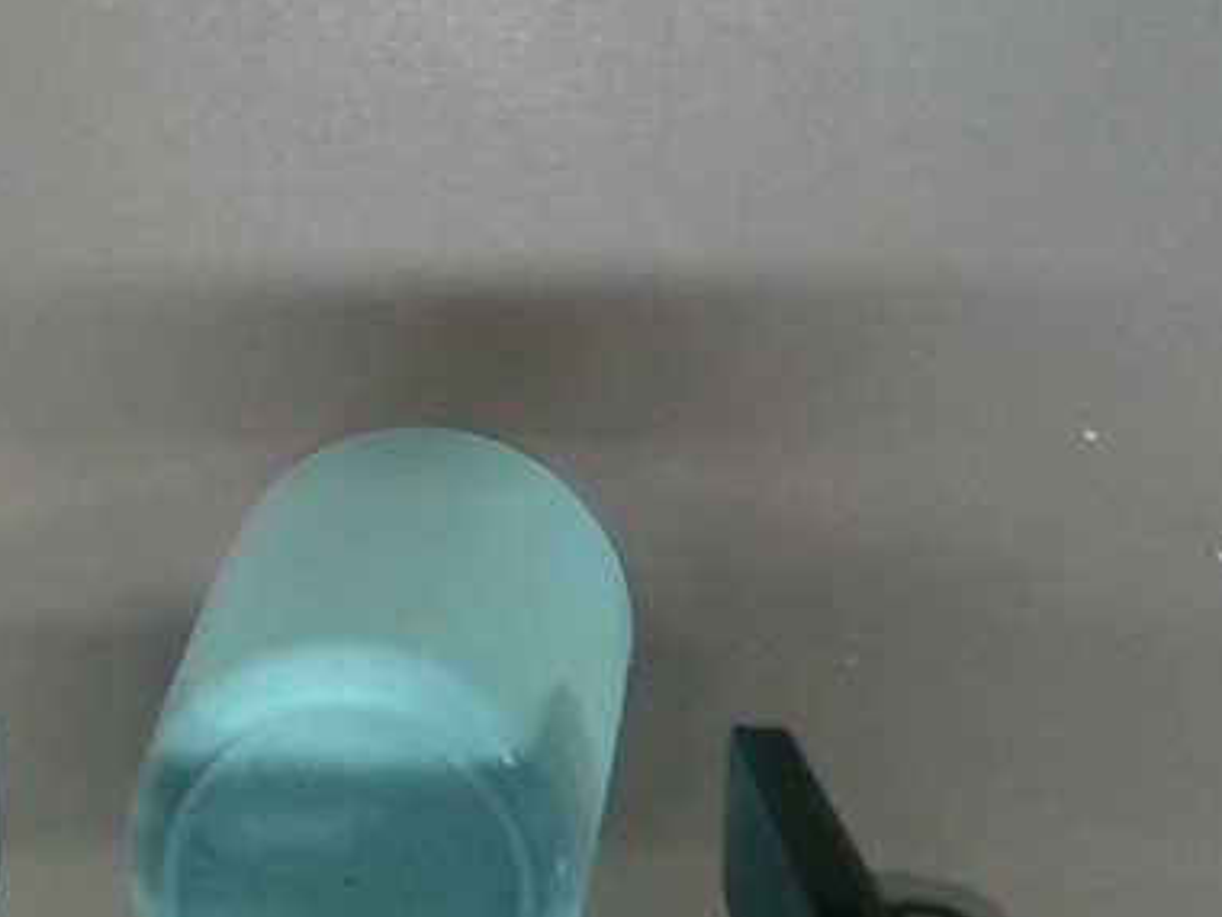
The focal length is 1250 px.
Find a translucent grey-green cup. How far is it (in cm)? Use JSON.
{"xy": [384, 773], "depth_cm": 14.2}
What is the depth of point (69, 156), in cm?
22.4
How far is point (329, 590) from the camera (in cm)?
16.6
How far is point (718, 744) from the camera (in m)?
0.229
